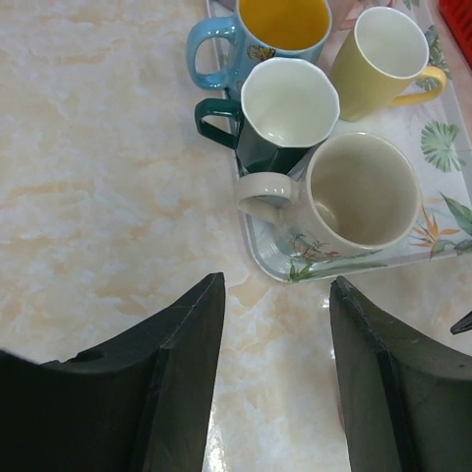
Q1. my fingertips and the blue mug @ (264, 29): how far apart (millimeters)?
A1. 316 millimeters

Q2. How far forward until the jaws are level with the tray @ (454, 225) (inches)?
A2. 9.1 inches

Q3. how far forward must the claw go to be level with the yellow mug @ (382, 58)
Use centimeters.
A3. 32.2 centimeters

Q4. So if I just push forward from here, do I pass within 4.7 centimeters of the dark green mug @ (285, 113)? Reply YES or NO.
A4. NO

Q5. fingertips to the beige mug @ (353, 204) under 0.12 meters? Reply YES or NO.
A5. NO

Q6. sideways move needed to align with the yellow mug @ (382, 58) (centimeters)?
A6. Right by 11.1 centimeters

